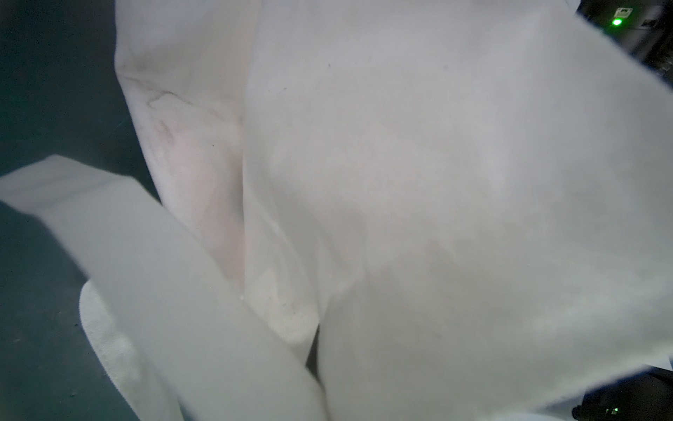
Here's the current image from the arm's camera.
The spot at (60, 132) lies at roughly 14.7 centimetres from the camera.
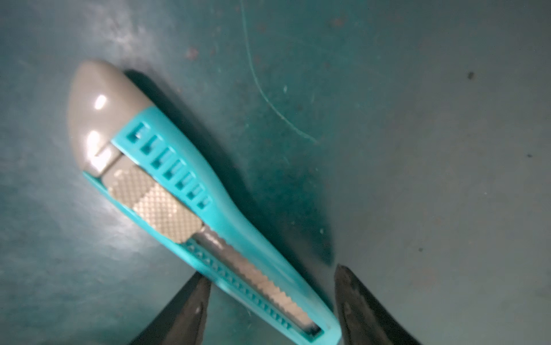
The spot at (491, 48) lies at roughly 7.5 centimetres from the camera.
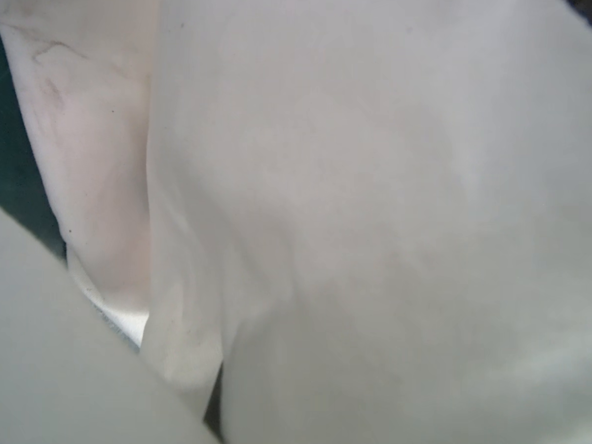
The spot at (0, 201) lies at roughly 16.4 centimetres from the camera.
